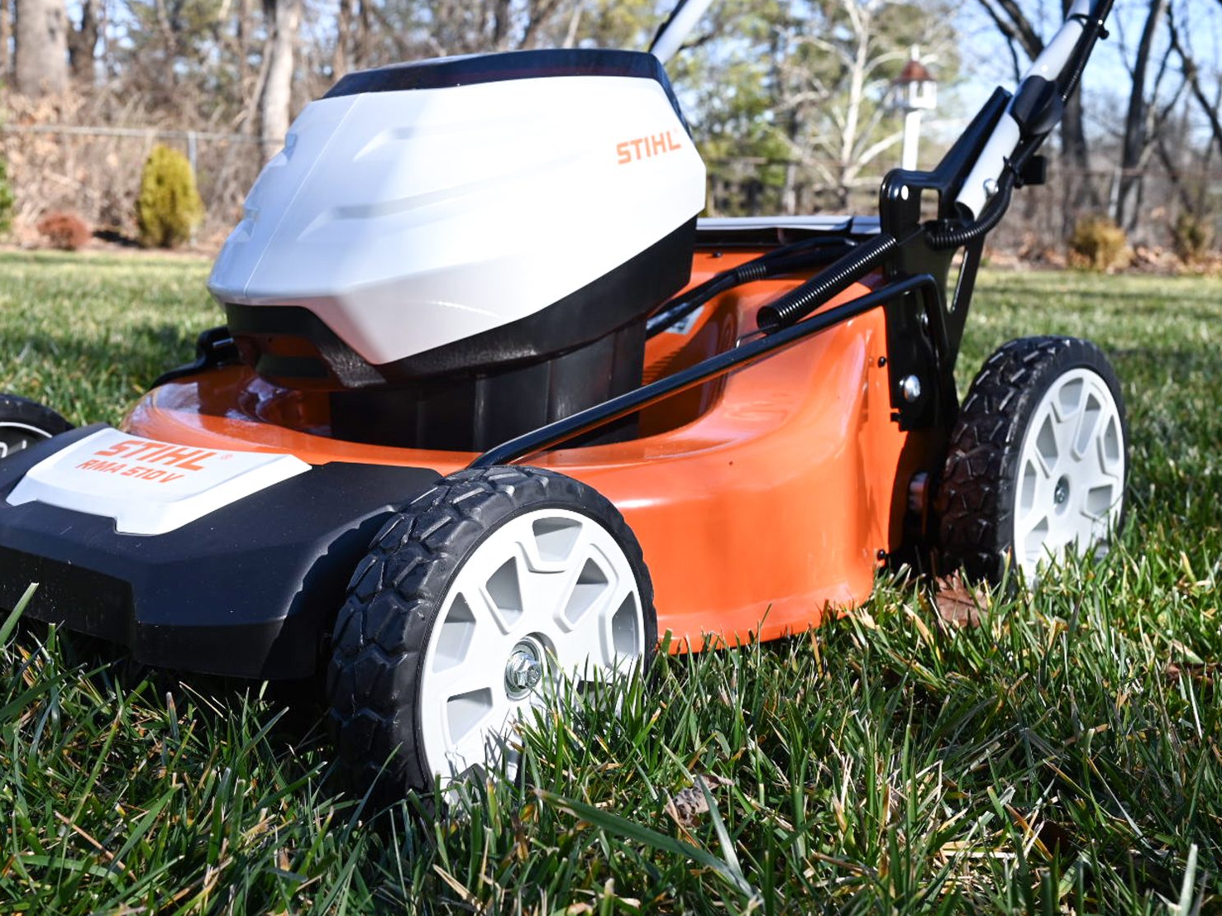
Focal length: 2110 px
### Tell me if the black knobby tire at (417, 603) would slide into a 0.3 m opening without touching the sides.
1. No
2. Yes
2

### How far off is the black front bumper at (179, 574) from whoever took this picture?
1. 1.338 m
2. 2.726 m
1

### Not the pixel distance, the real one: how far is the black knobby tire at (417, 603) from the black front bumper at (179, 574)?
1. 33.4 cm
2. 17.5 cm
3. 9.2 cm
2

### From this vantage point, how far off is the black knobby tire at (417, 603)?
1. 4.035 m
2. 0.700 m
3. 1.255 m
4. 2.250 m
3

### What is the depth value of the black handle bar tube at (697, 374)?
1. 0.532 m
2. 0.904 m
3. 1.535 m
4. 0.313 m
3

